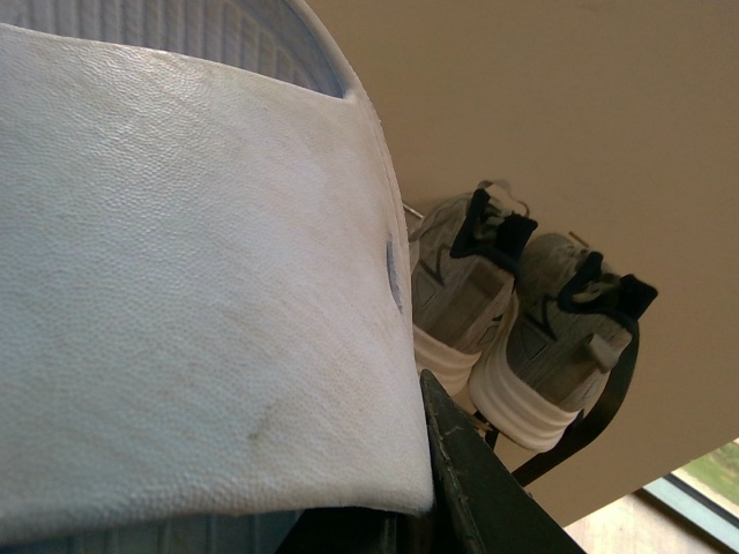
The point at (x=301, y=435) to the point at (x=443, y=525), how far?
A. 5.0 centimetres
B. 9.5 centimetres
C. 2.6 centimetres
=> C.
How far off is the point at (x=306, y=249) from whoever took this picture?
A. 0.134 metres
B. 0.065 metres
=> B.
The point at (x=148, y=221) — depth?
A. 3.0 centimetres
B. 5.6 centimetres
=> B.
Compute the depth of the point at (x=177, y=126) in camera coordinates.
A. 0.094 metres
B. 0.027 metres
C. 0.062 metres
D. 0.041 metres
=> C.
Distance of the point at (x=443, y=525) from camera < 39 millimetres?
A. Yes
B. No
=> B.
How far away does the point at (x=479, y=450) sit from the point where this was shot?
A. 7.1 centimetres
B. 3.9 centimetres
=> A.
